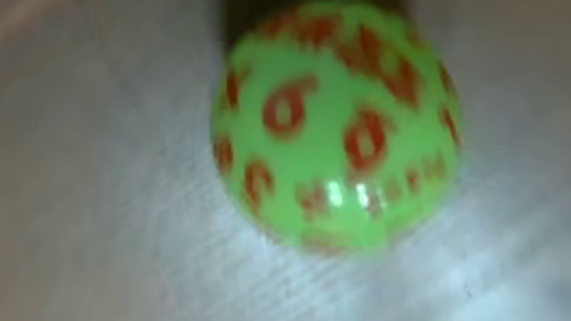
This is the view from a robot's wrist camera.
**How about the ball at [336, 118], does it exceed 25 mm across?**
yes

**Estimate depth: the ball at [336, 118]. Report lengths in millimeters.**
154

